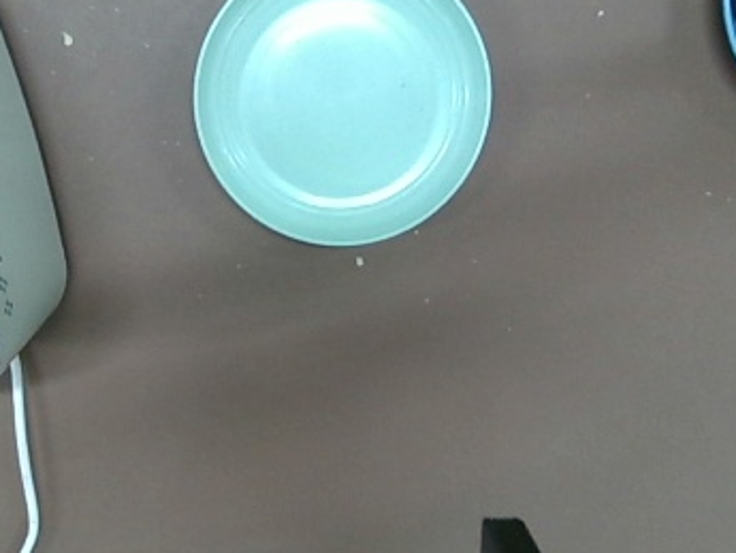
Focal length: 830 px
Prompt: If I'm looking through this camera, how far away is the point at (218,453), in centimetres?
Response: 62.4 centimetres

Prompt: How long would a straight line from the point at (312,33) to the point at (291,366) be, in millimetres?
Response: 240 millimetres

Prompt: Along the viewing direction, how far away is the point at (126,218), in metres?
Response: 0.570 metres

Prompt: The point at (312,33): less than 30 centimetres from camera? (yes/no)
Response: no

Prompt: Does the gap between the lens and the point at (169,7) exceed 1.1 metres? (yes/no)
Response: no

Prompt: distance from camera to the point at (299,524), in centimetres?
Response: 64.7 centimetres

